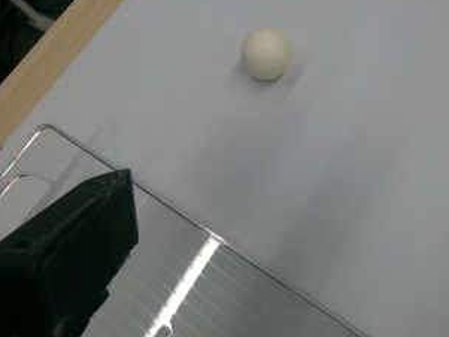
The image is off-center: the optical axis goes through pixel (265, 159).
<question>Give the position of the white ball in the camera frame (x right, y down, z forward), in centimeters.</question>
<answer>(0.0, -8.4, 24.7)</answer>
